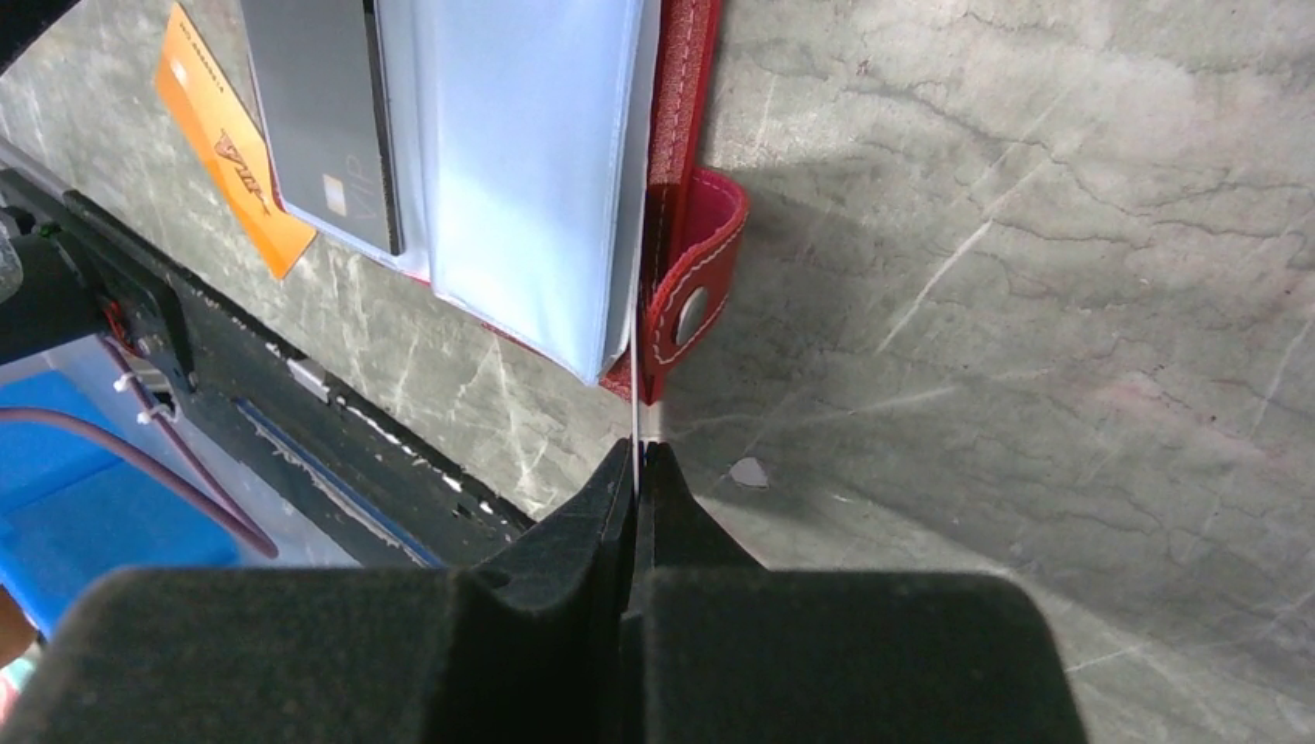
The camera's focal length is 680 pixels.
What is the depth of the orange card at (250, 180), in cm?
22.9
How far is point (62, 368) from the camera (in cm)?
56.0
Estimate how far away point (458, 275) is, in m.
0.180
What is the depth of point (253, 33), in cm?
18.1
